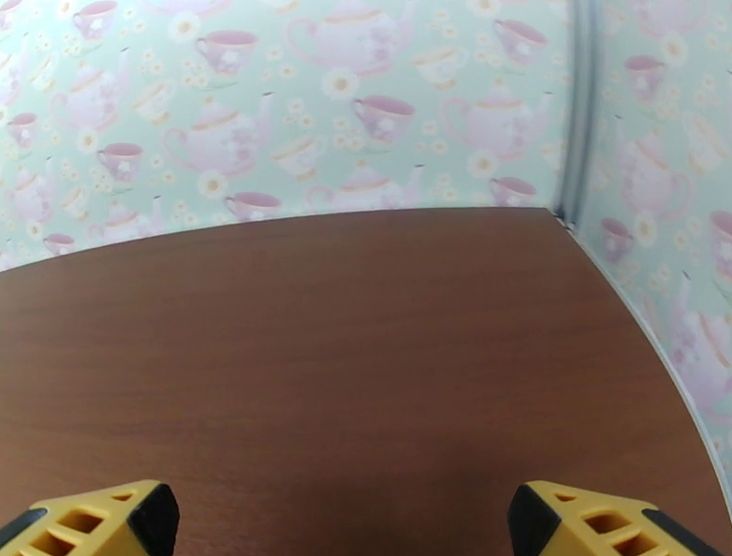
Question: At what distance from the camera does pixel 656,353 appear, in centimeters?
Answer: 24.0 centimeters

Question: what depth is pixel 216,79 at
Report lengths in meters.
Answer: 0.366 meters

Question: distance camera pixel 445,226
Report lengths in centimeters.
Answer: 39.6 centimeters

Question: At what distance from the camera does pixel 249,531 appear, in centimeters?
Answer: 16.1 centimeters

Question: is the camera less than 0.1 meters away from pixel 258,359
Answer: No

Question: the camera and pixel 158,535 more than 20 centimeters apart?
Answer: No

